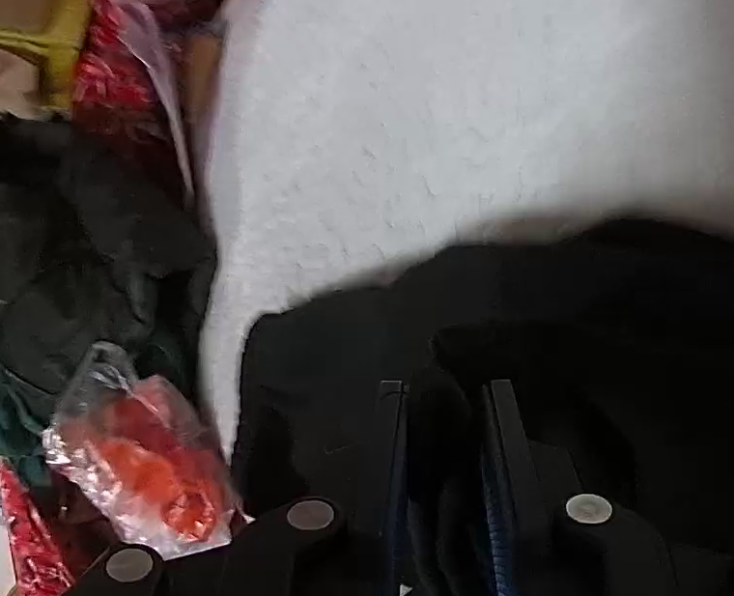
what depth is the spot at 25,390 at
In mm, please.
674
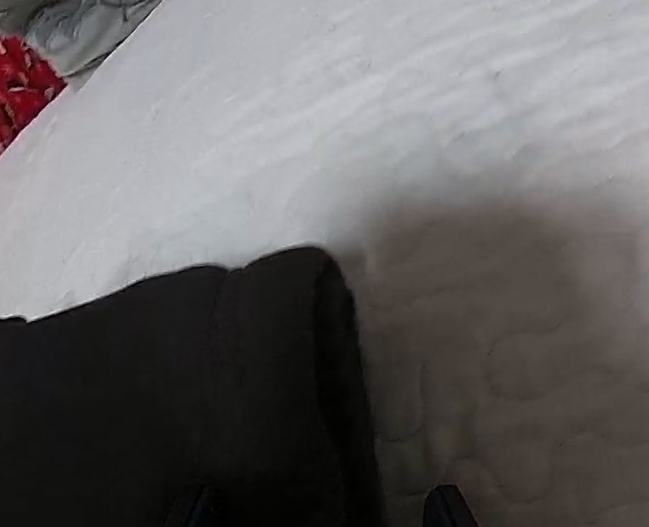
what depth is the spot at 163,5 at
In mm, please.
374
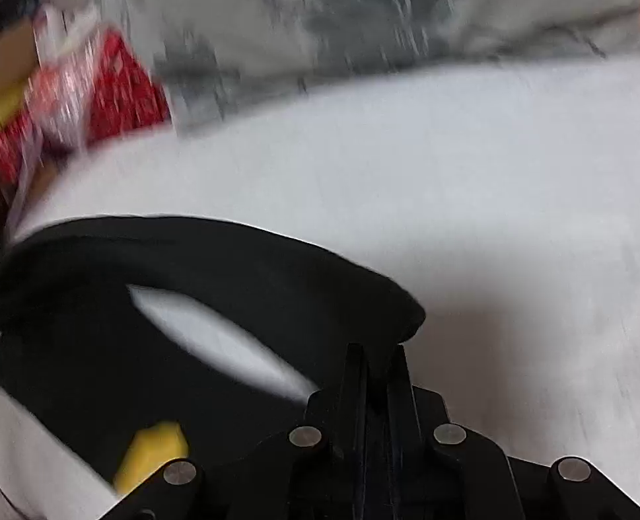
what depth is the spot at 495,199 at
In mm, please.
247
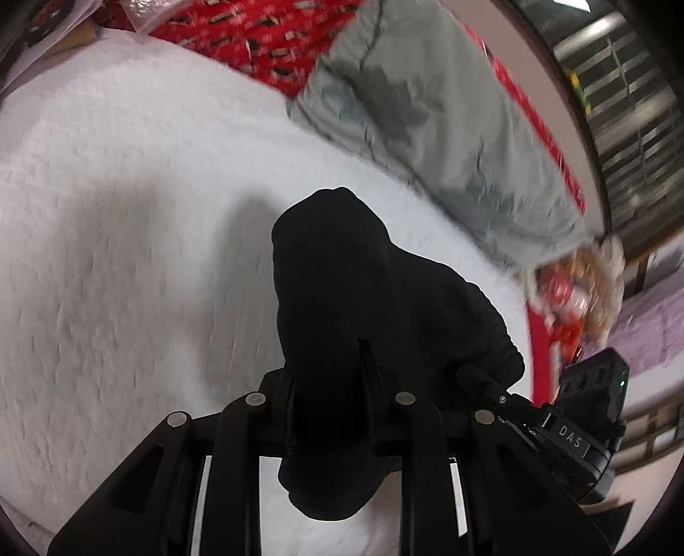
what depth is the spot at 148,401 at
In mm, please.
121
